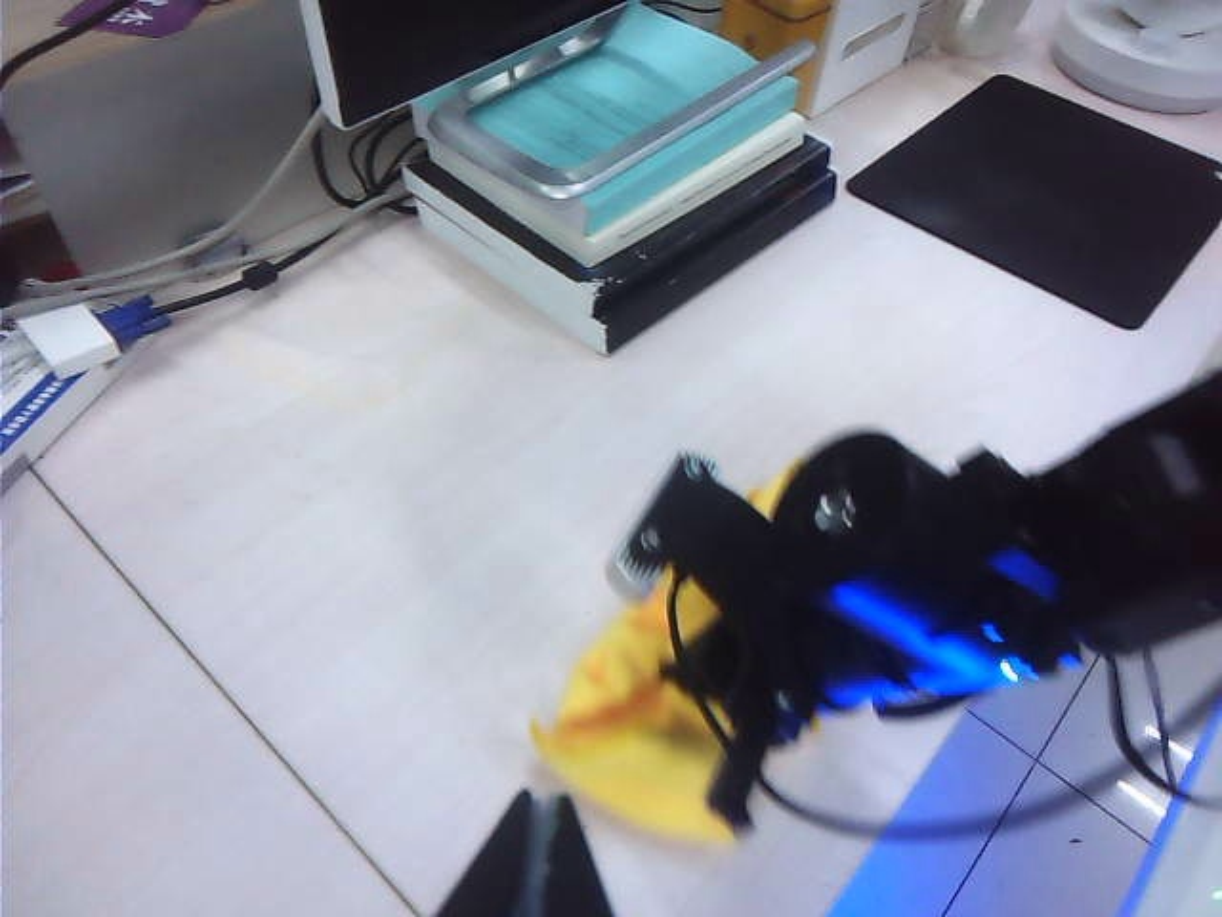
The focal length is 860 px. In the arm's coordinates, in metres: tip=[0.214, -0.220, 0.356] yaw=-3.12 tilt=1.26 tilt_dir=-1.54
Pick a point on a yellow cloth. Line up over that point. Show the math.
Yellow cloth: pixel (631, 740)
Where the gripper would land: below the image
Offset right in the image ≈ 0.010 m
Offset up in the image ≈ 0.155 m
Image right, in the arm's axes = (cos(yaw), sin(yaw)) = (cos(-3.12), sin(-3.12)) = (-1.000, -0.022)
Image up, in the arm's axes = (-sin(yaw), cos(yaw)) = (0.022, -1.000)
Move = offset right × image right + offset up × image up = 0.010 × (-1.000, -0.022) + 0.155 × (0.022, -1.000) = (-0.007, -0.155) m
Goal = tip + move = (0.214, -0.220) + (-0.007, -0.155) = (0.207, -0.375) m
Distance to move = √((-0.007)² + (-0.155)²) = 0.155 m
Already lined up (within 0.02 m)? 0.155 ≥ 0.02, so no
